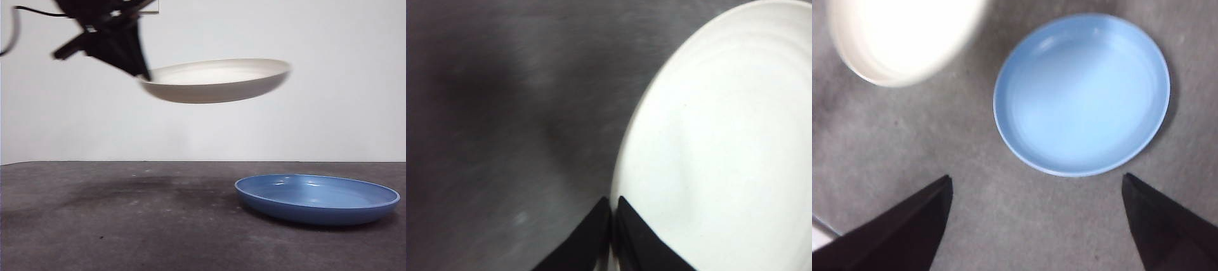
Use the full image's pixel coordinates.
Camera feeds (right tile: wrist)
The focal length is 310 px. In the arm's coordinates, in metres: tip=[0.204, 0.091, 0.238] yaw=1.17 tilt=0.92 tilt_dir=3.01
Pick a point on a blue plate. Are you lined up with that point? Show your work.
Blue plate: pixel (1081, 93)
Where the gripper would land if lowered straight down: (1108, 244)
Offset right in the image ≈ -0.012 m
Offset up in the image ≈ 0.167 m
Image right, in the arm's axes = (cos(yaw), sin(yaw)) = (cos(1.17), sin(1.17)) = (0.390, 0.921)
Image up, in the arm's axes = (-sin(yaw), cos(yaw)) = (-0.921, 0.390)
Move = offset right × image right + offset up × image up = -0.012 × (0.390, 0.921) + 0.167 × (-0.921, 0.390) = (-0.158, 0.054) m
New position = tip + move = (0.204, 0.091) + (-0.158, 0.054) = (0.046, 0.145) m
Distance to move = √((-0.158)² + 0.054²) = 0.167 m
Lined up (within 0.02 m)? 0.167 ≥ 0.02, so no
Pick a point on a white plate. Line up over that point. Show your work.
White plate: pixel (911, 7)
Where the gripper would land if lowered straight down: (1108, 244)
Offset right in the image ≈ -0.143 m
Offset up in the image ≈ 0.194 m
Image right, in the arm's axes = (cos(yaw), sin(yaw)) = (cos(1.17), sin(1.17)) = (0.390, 0.921)
Image up, in the arm's axes = (-sin(yaw), cos(yaw)) = (-0.921, 0.390)
Move = offset right × image right + offset up × image up = -0.143 × (0.390, 0.921) + 0.194 × (-0.921, 0.390) = (-0.234, -0.056) m
New position = tip + move = (0.204, 0.091) + (-0.234, -0.056) = (-0.030, 0.035) m
Distance to move = √((-0.234)² + (-0.056)²) = 0.241 m
Already lined up (within 0.02 m)? 0.241 ≥ 0.02, so no
